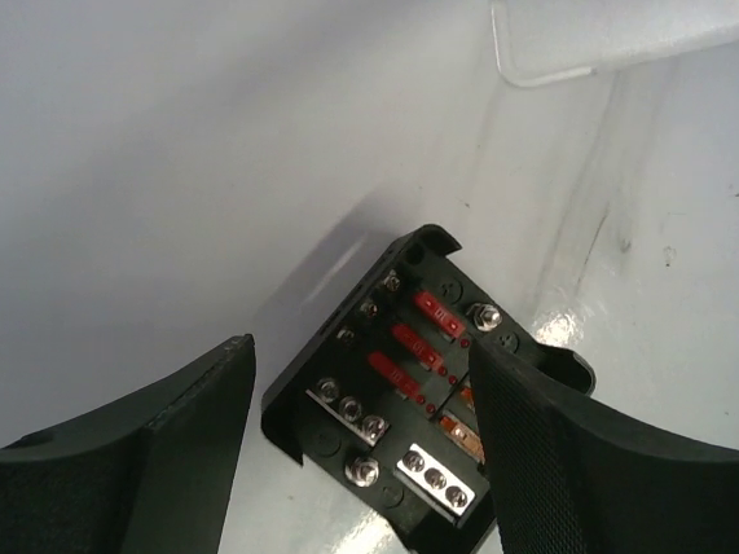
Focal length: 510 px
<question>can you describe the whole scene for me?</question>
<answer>a black fuse box with red and orange fuses and several silver screws sits on a shiny white surface. two dark gripper fingers reach in from the bottom of the view, one on each side of it. part of a clear or whitish plastic piece shows at the top right.</answer>
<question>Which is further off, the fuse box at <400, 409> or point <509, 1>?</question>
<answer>point <509, 1></answer>
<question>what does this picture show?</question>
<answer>a robot gripper's view of a black fuse box lying on a glossy white surface, with a pale plastic piece near the top corner.</answer>
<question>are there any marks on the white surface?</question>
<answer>yes, a few smudges and specks</answer>
